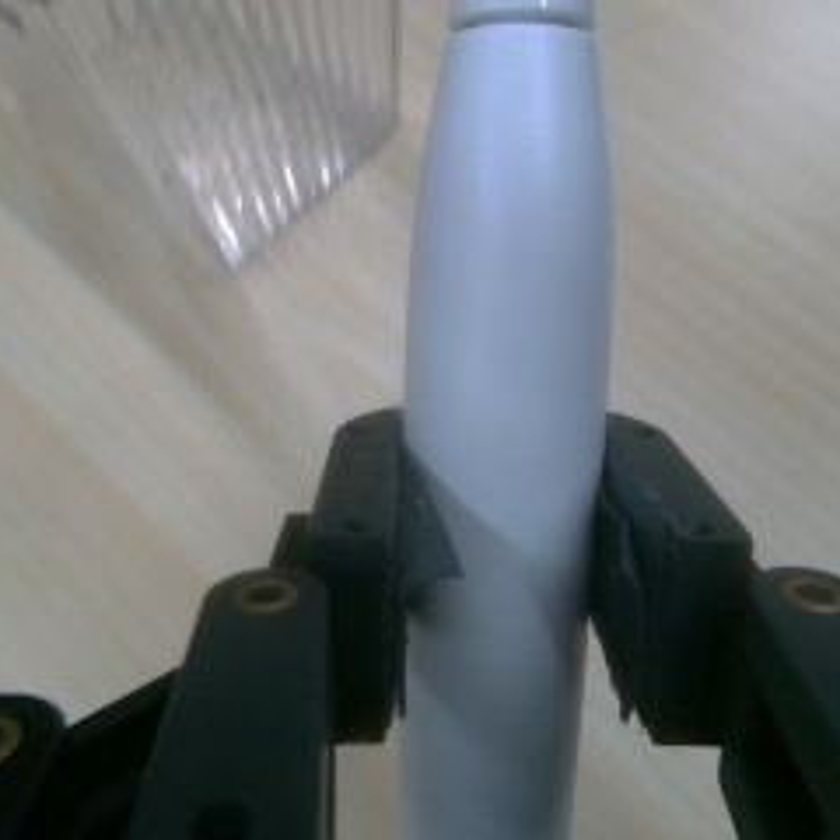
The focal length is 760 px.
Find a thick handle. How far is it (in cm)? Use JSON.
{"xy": [505, 421], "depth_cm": 8.5}
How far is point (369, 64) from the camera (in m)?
0.205
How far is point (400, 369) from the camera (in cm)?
21.8
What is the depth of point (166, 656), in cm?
19.6
